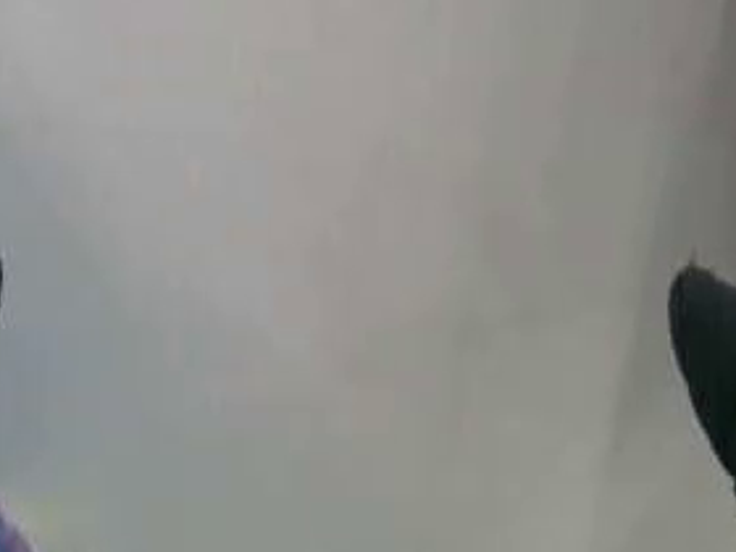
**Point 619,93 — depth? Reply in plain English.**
38.9 cm or so.

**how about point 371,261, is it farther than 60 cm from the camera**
No.

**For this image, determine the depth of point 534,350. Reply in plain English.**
I'd estimate 42.8 cm.

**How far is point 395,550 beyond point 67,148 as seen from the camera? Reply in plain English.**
That's about 8.4 cm.

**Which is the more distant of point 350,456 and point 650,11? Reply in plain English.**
Point 350,456 is deeper.

